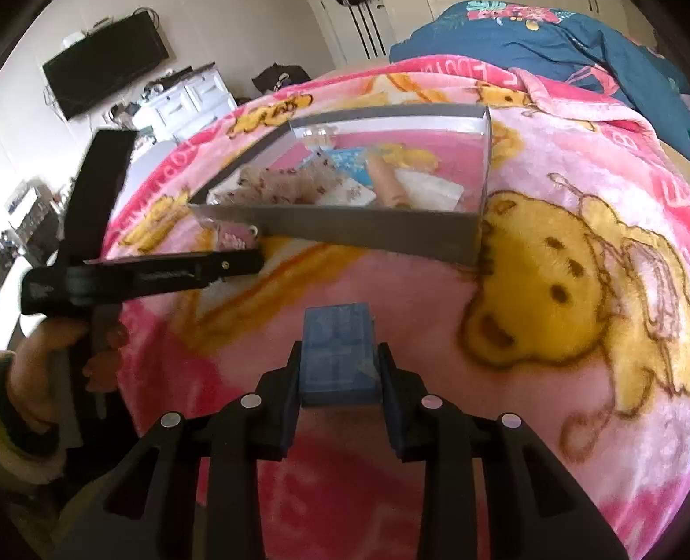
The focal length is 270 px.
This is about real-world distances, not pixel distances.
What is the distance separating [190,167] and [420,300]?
1.958 ft

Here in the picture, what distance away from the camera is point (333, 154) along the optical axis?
1.013ft

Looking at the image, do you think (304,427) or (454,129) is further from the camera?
(454,129)

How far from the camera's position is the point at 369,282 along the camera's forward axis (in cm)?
17.1

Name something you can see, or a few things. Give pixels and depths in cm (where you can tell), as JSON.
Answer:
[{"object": "blue rectangular clip", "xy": [337, 351], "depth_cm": 10.2}, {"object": "wall television", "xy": [104, 70]}, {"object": "pink bear-print blanket", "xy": [562, 302], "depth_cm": 11.5}]

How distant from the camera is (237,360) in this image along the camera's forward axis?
0.163 meters

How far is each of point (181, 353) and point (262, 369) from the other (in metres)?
0.086

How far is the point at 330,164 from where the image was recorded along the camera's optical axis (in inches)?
8.59

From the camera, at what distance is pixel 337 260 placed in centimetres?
19.1

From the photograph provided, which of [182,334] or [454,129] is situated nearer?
[182,334]

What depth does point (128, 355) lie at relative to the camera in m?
0.200

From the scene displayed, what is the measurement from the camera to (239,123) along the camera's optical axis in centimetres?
57.6

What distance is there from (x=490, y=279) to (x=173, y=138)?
1586mm

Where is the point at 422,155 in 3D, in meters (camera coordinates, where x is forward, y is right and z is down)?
(0.227, 0.073, -0.117)

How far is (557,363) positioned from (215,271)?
211 mm

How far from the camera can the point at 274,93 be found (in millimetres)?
651

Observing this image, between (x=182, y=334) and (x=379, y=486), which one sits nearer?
(x=379, y=486)

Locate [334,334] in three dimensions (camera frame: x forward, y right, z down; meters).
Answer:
(0.108, -0.004, 0.022)
